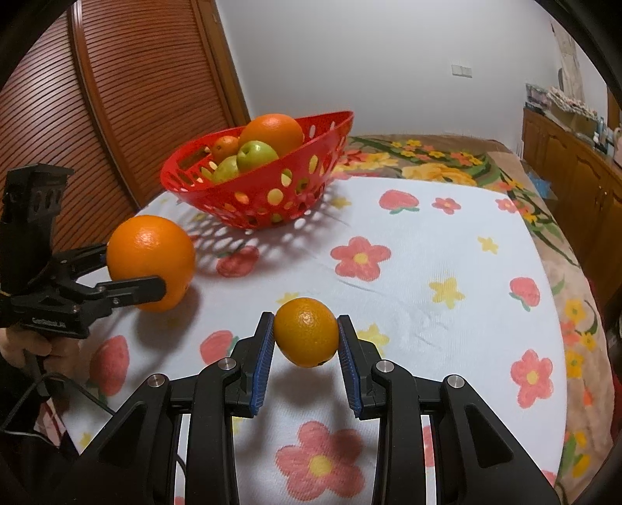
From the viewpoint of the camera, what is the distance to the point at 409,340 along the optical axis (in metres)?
0.146

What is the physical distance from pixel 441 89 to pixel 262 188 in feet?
6.556

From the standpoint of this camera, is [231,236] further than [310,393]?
Yes

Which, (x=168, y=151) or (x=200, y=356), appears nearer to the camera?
(x=200, y=356)

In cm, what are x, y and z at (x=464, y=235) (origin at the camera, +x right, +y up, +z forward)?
(16.1, 2.2, 20.1)

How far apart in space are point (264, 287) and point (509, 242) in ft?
0.826

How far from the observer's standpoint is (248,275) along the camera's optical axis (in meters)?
0.224

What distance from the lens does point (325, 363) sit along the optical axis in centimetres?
14.9

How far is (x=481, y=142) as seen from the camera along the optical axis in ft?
3.041

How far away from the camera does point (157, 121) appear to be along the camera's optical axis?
726 mm

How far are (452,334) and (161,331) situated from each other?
248mm

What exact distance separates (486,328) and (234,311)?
0.204m

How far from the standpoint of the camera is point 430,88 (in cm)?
132.7

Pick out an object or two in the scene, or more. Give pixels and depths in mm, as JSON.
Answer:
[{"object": "large orange", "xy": [152, 262], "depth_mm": 145}, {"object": "tablecloth", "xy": [428, 271], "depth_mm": 183}, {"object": "slatted wooden door", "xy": [128, 100], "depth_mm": 571}, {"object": "basket", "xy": [264, 201], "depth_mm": 209}]

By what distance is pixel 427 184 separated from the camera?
0.918ft

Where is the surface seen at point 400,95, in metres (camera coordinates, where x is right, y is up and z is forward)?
(0.765, 1.285, 1.472)

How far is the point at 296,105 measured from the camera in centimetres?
184.0

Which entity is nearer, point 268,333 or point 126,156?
point 268,333
